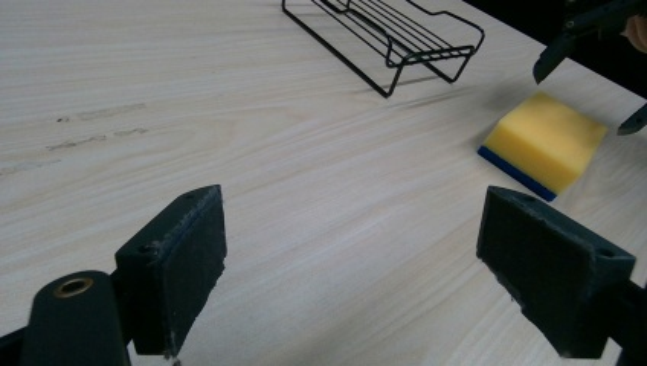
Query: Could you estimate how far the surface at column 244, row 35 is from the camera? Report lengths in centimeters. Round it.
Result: 33 centimeters
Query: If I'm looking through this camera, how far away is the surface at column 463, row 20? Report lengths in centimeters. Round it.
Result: 50 centimeters
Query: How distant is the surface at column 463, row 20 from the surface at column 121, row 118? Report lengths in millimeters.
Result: 485 millimeters
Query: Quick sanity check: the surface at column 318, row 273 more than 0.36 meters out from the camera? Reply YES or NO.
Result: NO
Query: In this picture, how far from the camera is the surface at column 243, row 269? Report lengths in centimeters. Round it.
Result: 17 centimeters
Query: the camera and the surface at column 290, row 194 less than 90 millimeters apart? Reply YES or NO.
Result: NO
